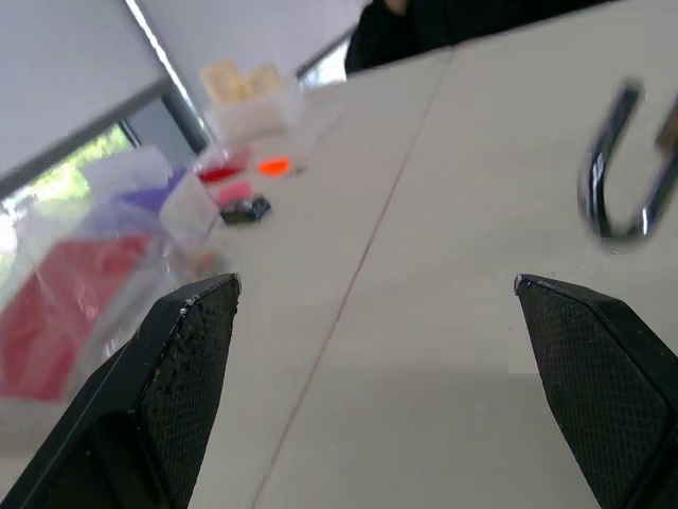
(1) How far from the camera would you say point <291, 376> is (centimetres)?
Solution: 24.8 cm
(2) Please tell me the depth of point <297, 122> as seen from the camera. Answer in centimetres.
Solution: 61.0 cm
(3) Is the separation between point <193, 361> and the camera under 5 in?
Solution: yep
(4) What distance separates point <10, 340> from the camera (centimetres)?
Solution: 29.6 cm
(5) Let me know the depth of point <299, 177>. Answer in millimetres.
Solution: 464 mm
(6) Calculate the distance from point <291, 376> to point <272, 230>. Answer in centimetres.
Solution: 17.5 cm
